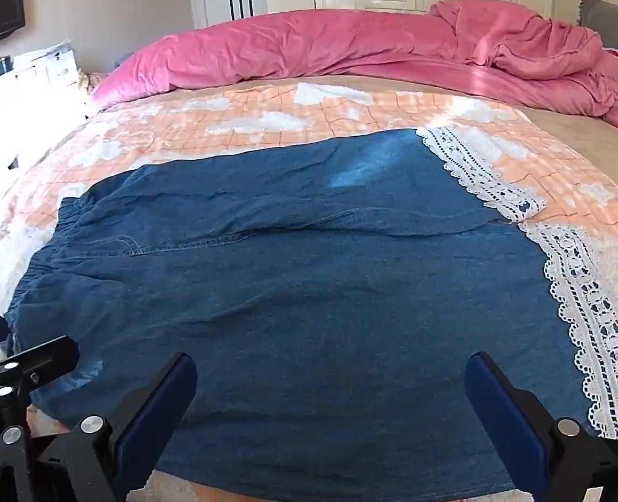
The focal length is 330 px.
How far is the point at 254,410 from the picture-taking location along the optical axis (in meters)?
0.155

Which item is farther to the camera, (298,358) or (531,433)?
(298,358)

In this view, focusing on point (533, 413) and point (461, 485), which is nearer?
point (533, 413)

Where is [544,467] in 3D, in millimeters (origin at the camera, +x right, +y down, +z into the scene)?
(52, 48, 47)

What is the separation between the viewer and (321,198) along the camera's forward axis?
0.968ft

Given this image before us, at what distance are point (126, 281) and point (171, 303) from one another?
49 mm

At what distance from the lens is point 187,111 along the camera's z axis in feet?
1.973

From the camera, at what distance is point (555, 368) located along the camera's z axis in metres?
0.144

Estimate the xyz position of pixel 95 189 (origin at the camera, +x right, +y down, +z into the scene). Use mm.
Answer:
(-255, -76, 329)

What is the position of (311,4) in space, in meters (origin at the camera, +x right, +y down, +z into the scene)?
(-0.010, -2.016, 2.131)

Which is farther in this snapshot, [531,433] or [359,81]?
[359,81]

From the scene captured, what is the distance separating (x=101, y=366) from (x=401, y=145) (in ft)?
1.239

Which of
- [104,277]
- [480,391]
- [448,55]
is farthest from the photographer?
[448,55]

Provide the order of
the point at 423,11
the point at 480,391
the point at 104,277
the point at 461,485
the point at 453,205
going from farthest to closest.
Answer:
the point at 423,11
the point at 453,205
the point at 104,277
the point at 461,485
the point at 480,391

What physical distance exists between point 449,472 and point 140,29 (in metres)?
3.155

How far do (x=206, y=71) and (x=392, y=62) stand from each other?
0.503 metres

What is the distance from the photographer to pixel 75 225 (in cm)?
28.2

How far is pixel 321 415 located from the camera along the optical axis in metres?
0.151

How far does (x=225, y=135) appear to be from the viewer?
47.5 cm

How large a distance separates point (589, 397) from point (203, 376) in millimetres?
230

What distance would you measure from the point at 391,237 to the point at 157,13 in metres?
3.260

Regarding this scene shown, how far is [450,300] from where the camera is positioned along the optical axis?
0.639 ft

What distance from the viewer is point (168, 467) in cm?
13.8
